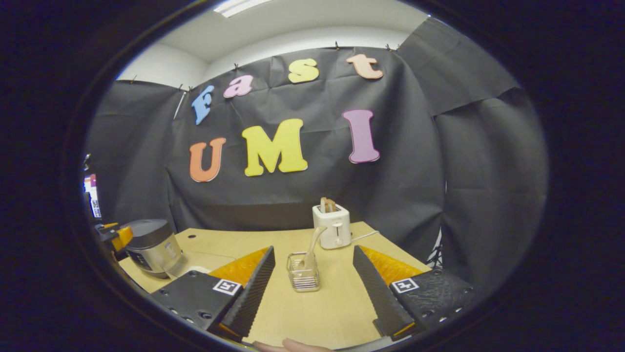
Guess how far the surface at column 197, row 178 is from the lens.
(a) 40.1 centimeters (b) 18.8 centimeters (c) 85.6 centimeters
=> c
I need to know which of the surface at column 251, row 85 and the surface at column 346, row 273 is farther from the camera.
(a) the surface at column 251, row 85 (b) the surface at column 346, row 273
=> a
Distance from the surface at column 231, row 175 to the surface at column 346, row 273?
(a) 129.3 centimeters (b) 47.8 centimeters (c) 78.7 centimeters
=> c
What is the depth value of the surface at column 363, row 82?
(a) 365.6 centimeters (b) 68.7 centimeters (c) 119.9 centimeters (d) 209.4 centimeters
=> b
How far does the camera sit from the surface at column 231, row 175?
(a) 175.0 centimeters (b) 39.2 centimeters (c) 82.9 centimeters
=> c
